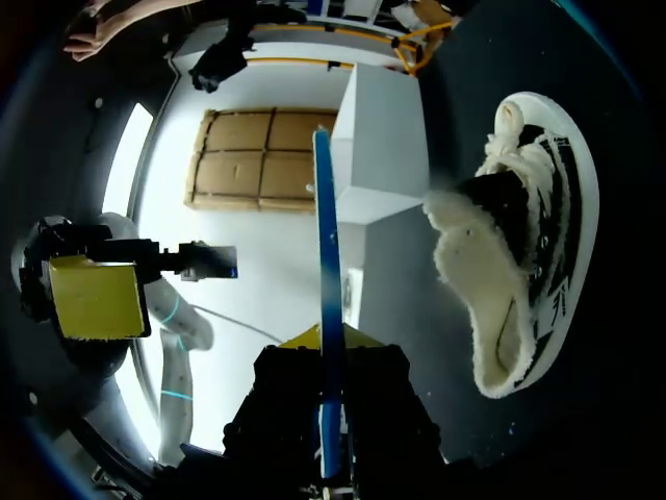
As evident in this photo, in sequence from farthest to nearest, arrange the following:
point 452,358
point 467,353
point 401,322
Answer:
point 401,322
point 452,358
point 467,353

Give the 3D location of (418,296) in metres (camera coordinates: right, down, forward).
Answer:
(0.152, 0.087, 0.358)

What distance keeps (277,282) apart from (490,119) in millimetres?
1503

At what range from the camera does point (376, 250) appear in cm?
60.9

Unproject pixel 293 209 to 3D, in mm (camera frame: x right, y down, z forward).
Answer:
(-256, -245, 1444)

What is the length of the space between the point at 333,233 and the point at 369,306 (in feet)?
1.870

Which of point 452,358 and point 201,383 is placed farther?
point 201,383

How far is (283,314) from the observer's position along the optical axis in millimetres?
1511

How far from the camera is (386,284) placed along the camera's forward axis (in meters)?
0.514

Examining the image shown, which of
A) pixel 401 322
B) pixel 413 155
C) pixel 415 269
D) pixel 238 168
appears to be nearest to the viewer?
pixel 413 155

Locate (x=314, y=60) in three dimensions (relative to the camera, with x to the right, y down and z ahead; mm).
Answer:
(-110, -1177, 1026)

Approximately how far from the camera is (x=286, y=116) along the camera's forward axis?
55.28 inches

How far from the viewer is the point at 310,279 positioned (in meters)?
1.532

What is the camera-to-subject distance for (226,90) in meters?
1.463

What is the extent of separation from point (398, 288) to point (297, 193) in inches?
43.85

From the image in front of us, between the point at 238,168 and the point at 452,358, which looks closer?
the point at 452,358

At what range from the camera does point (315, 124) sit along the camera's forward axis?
55.59 inches

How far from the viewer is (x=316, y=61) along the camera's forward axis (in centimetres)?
103.5

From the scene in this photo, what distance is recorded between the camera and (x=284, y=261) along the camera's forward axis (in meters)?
1.512

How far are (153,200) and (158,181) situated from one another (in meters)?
0.169

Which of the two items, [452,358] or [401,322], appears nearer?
[452,358]

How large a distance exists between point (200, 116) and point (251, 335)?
6.280 ft

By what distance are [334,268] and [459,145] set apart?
291mm
